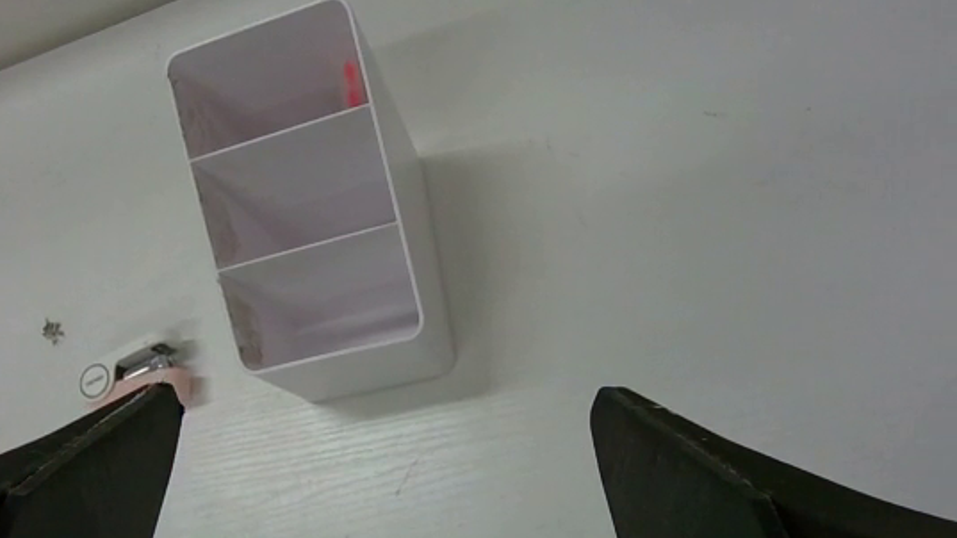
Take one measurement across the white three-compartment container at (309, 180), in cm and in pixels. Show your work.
Physical size ≈ 18.8 cm
Edge pixels: (269, 21), (362, 391)
Apparent size = √((362 - 269)² + (391 - 21)²) = 382 px
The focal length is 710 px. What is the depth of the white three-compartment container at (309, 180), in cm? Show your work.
Depth = focal length × physical size / apparent size = 710 × 18.8 / 382 = 34.9 cm
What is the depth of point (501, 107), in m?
0.424
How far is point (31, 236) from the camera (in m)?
0.515
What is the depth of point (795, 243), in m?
0.343
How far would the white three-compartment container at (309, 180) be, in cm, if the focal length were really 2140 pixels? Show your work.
Depth = focal length × physical size / apparent size = 2140 × 18.8 / 382 = 105.3 cm
